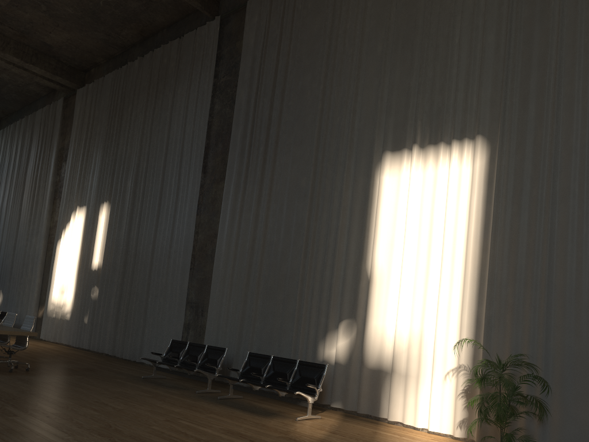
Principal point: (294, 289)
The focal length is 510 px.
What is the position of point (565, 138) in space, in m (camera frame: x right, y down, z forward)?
(3.58, -1.98, 6.67)

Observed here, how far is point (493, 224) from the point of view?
7.05m

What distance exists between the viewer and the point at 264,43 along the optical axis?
1105cm

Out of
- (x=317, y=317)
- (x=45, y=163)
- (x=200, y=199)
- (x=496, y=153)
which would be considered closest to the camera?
(x=496, y=153)

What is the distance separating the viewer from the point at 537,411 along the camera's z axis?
645 centimetres

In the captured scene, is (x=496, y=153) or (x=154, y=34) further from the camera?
(x=154, y=34)

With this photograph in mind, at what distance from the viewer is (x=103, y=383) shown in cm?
892

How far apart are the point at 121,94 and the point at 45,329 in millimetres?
7909

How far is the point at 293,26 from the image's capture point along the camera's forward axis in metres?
10.5

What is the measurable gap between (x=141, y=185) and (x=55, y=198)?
19.7 feet

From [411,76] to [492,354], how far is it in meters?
4.71

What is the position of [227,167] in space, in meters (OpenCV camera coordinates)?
(-1.50, -2.72, 11.33)

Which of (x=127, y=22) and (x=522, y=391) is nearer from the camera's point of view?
(x=522, y=391)

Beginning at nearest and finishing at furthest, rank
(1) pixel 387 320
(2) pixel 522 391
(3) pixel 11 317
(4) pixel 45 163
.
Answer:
1. (2) pixel 522 391
2. (1) pixel 387 320
3. (3) pixel 11 317
4. (4) pixel 45 163

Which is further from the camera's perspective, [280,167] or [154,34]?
[154,34]

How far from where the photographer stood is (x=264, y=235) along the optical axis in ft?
33.5

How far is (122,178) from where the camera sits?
1450 cm

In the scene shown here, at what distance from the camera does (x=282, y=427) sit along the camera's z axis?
673cm

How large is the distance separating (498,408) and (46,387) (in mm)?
6519

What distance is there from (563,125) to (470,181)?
1366 millimetres

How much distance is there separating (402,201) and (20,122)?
18938 mm

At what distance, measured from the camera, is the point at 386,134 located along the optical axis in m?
8.52

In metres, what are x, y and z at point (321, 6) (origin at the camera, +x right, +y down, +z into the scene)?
(0.53, -5.60, 10.02)
